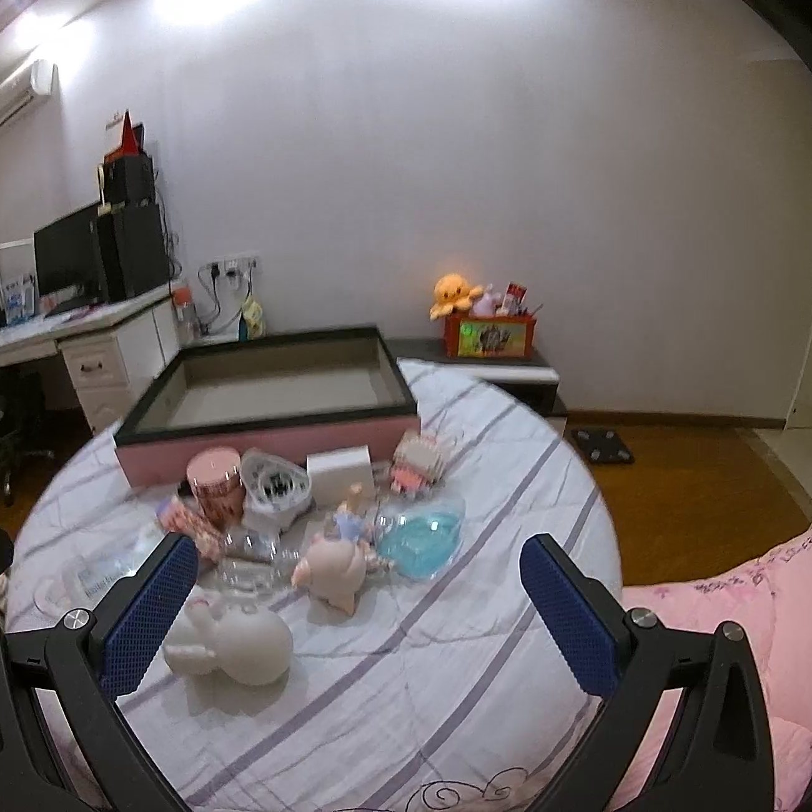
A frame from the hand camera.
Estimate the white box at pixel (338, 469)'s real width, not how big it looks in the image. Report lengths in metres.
0.05 metres wide.
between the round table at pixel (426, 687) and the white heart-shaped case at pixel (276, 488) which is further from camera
The white heart-shaped case.
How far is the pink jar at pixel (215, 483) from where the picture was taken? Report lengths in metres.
It's roughly 0.26 metres from the lens.
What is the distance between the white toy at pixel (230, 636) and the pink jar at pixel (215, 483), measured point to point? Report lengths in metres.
Around 0.12 metres.
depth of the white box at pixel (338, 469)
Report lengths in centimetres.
The camera is 29 centimetres from the white box at pixel (338, 469).
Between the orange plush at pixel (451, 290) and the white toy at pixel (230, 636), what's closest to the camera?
The white toy sits closer.
